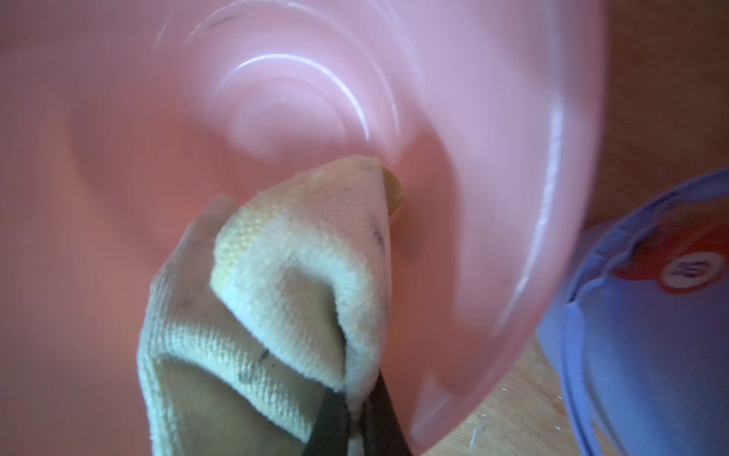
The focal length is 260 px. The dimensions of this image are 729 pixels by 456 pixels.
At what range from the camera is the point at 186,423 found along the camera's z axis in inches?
3.15

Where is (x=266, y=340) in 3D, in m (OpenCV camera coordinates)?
(-0.027, 0.032, 0.076)

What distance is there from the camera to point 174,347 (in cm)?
8.3

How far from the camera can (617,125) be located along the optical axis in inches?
8.60

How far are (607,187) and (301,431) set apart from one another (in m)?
0.29

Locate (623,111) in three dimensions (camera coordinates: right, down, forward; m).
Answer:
(0.227, -0.089, 0.217)

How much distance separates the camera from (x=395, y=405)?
9.7cm

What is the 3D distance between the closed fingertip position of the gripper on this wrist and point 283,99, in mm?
116

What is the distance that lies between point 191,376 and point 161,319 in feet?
0.07

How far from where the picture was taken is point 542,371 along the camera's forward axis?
0.23 metres

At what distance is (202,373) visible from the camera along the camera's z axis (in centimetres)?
8.4

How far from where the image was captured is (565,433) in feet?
0.77

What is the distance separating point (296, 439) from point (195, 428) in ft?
0.10

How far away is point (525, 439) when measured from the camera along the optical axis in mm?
240

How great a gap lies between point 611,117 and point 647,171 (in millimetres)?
52

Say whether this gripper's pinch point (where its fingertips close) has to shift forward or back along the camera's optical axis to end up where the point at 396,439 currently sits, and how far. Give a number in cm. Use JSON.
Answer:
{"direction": "back", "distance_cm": 3.5}

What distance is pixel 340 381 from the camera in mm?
76

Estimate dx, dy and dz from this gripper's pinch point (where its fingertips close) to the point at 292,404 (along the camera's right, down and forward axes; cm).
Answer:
(-2.0, 0.0, -1.8)

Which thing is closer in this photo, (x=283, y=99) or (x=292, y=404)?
(x=292, y=404)

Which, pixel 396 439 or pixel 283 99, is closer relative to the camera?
pixel 396 439

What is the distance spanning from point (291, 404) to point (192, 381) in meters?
0.04

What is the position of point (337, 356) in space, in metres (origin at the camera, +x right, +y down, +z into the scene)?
(-0.006, 0.039, 0.080)
